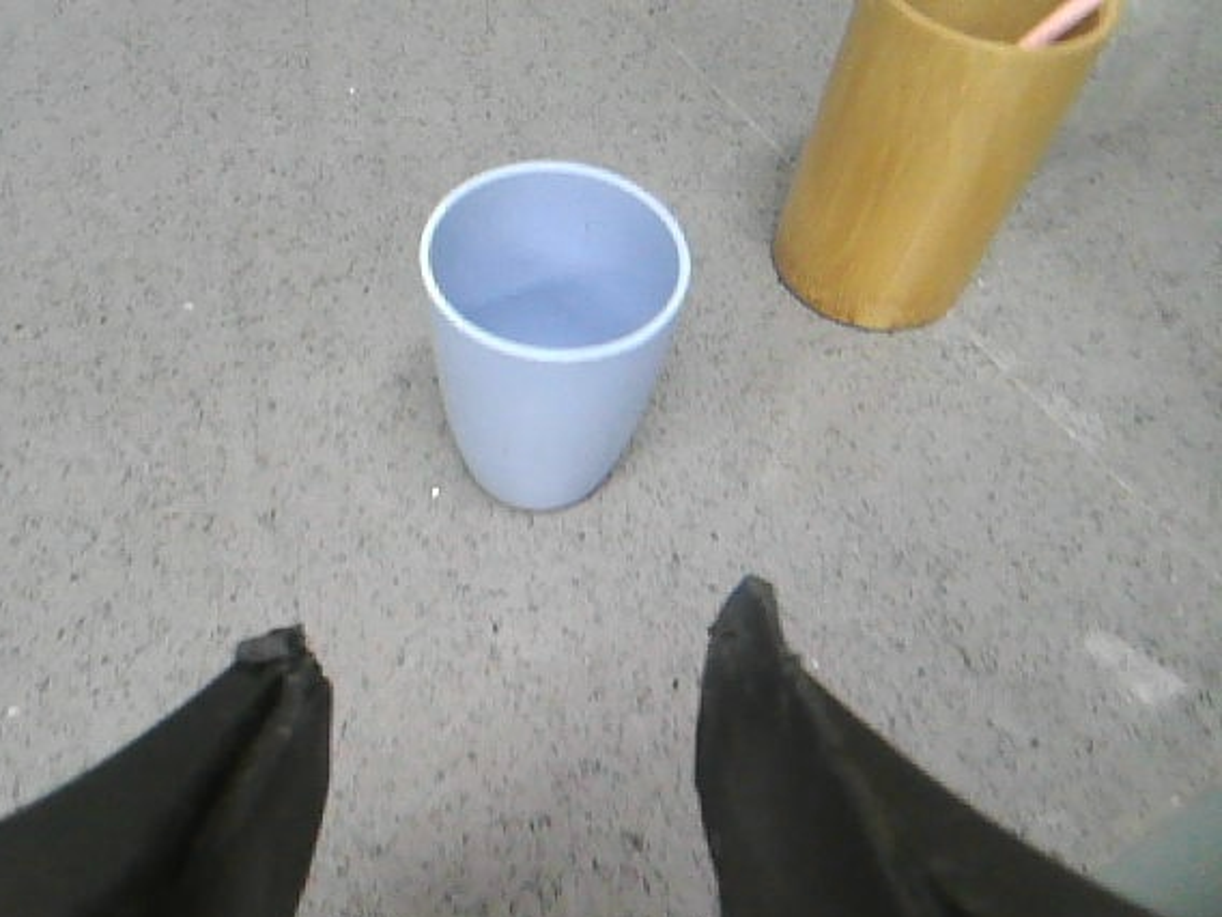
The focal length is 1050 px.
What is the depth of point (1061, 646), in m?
0.359
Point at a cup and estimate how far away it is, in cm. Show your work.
Pixel: (556, 267)
Endpoints: (538, 162), (592, 489)
Size in pixels = sqrt((592 - 538)**2 + (489 - 162)**2) = 331 px
Actual size ~ 11.0 cm
Distance from the camera = focal length * actual size / size in pixels = 1050 * 11.0 / 331 = 34.9 cm
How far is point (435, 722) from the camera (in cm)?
33.4
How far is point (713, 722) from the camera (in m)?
0.120
